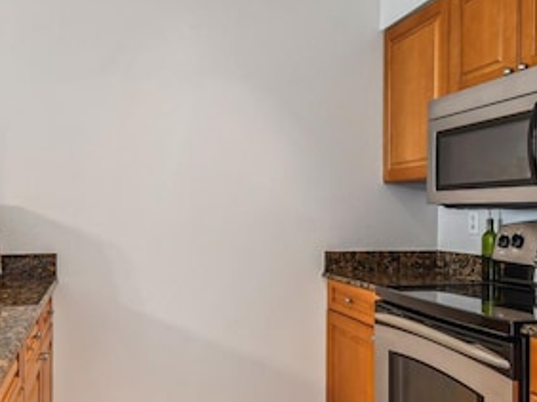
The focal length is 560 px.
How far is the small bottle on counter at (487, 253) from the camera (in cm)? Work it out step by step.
Edges: (490, 217), (485, 281)
True size ≈ 28.1 cm
Apparent size = √((490 - 485)² + (281 - 217)²) = 64 px
Depth = focal length · true size / apparent size = 560 · 28.1 / 64 = 245.9 cm
